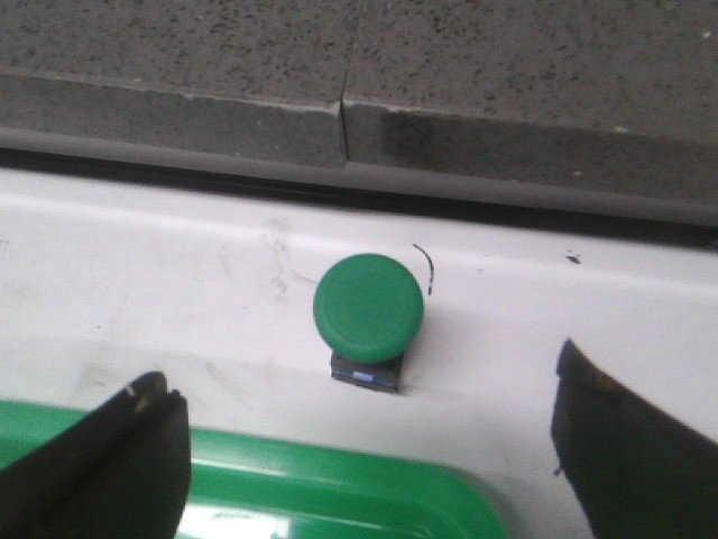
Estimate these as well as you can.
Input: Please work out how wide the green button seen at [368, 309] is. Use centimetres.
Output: about 3.8 centimetres
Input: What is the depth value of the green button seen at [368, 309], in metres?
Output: about 0.187 metres
